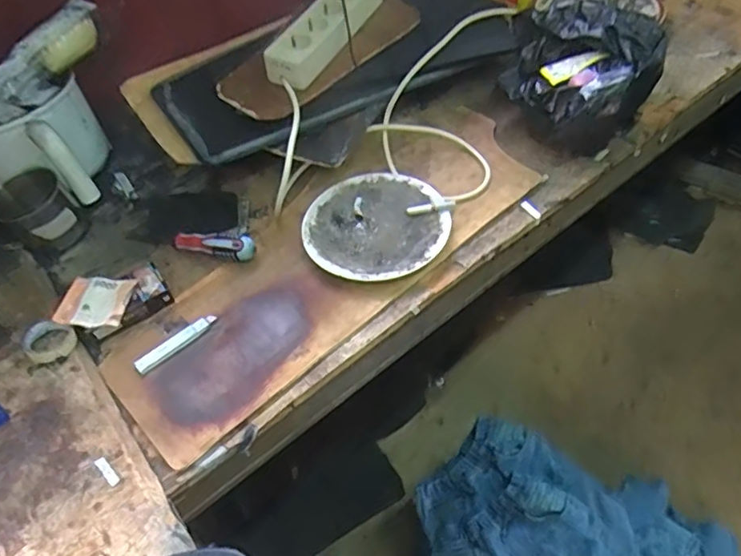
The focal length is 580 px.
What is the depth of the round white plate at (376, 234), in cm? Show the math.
Edges: (301, 227), (452, 227)
Actual size ≈ 18.3 cm
Size in pixels = 452 - 301 = 151 px
Depth = focal length × actual size / size in pixels = 580 × 18.3 / 151 = 70.3 cm
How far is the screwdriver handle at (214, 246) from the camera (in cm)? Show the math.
Edges: (173, 246), (256, 248)
Actual size ≈ 9.8 cm
Size in pixels = √((256 - 173)² + (248 - 246)²) = 83 px
Depth = focal length × actual size / size in pixels = 580 × 9.8 / 83 = 68.5 cm
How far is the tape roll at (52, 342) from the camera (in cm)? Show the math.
Edges: (21, 342), (77, 342)
Actual size ≈ 6.0 cm
Size in pixels = 77 - 21 = 56 px
Depth = focal length × actual size / size in pixels = 580 × 6.0 / 56 = 62.1 cm
